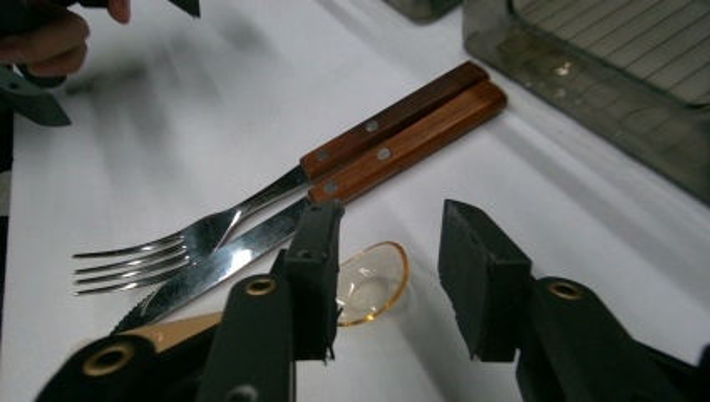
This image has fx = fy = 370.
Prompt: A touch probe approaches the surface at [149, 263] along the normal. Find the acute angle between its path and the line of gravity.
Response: 6°

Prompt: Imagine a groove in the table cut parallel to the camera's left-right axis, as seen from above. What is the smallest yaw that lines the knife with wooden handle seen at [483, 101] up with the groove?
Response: 29°

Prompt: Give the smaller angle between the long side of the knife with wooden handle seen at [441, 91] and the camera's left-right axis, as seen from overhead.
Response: 28°

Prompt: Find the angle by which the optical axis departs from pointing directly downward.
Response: 36°

